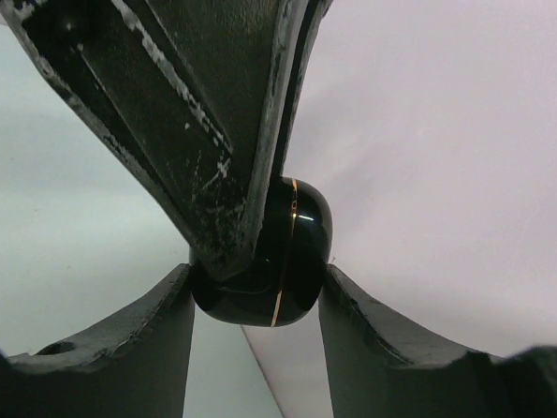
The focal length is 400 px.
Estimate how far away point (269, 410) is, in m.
0.54
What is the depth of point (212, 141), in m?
0.10
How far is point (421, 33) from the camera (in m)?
0.42
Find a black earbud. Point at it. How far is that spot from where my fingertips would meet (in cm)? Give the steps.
Where the fingertips would meet: at (257, 273), depth ≈ 14.9 cm
Black earbud: at (268, 295), depth ≈ 12.9 cm
Forward = object depth − fingertip depth = 12.9 − 14.9 = -2.0 cm
Right of the fingertips ≈ 0.3 cm
Down from the fingertips ≈ 0.5 cm
Straight-line distance = √(forward² + right² + down²) = √((-2.0)² + 0.3² + 0.5²) = 2.1 cm
